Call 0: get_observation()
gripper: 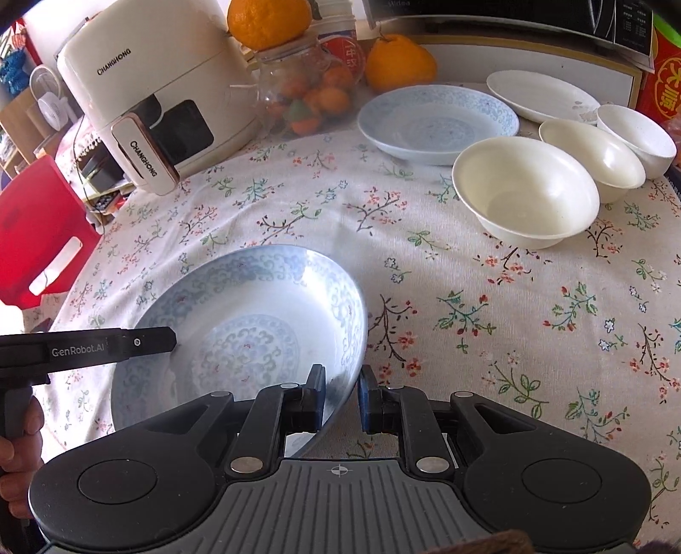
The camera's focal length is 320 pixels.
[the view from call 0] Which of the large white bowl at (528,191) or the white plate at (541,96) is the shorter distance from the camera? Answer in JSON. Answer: {"value": "large white bowl"}
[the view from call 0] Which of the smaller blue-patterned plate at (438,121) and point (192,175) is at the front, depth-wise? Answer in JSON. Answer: {"value": "smaller blue-patterned plate at (438,121)"}
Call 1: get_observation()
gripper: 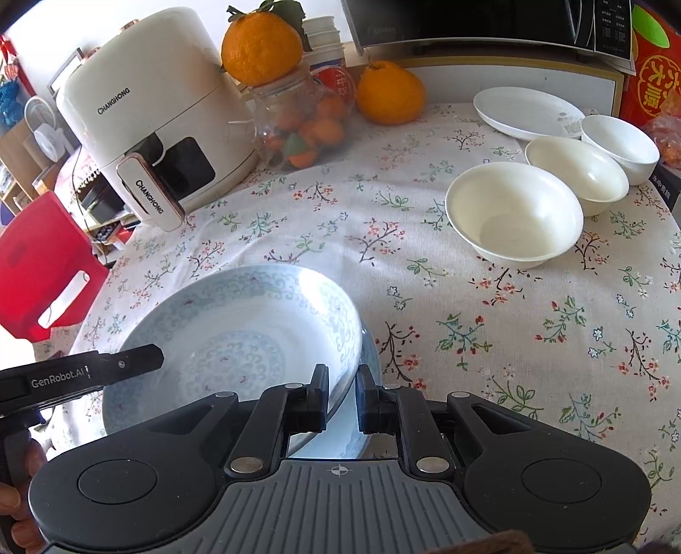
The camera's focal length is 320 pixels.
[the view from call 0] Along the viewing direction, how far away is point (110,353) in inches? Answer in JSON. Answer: {"value_in": 6}
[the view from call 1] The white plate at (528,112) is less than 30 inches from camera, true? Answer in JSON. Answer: {"value": true}
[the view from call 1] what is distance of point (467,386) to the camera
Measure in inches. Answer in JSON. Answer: {"value_in": 8}
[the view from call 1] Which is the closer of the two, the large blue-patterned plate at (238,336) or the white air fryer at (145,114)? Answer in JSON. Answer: {"value": "large blue-patterned plate"}
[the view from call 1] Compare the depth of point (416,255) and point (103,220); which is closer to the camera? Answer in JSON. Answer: {"value": "point (416,255)"}
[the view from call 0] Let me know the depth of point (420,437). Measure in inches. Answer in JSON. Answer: {"value_in": 3}
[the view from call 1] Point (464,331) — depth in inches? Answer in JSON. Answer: {"value_in": 9}
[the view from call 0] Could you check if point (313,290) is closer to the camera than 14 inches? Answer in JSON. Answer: {"value": true}
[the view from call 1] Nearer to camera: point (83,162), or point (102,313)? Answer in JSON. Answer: {"value": "point (102,313)"}
